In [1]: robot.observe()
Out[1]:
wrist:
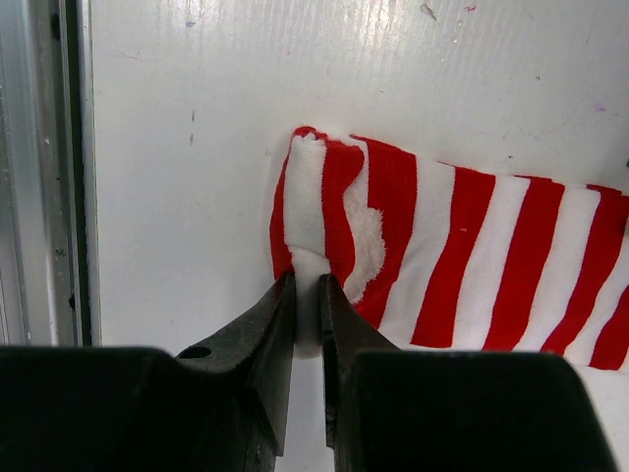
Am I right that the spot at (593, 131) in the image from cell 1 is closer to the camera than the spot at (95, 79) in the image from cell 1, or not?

no

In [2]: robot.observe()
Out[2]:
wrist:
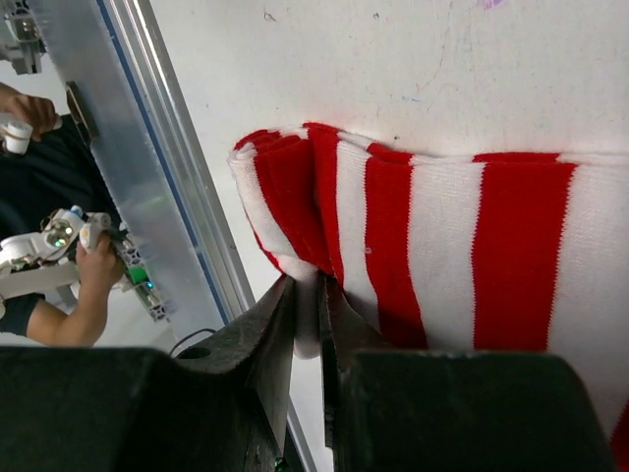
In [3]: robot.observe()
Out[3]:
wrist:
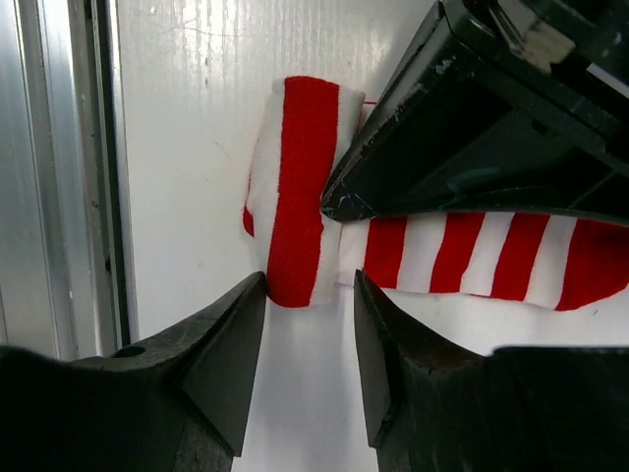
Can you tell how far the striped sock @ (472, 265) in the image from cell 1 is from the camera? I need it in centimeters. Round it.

16

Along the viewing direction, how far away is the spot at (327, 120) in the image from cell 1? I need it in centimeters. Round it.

14

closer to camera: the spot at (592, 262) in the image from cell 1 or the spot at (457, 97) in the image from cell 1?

spot at (457, 97) in the image from cell 1

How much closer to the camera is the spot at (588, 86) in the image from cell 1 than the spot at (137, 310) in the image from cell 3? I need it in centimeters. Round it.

3

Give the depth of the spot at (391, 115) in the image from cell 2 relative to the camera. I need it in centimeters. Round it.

10

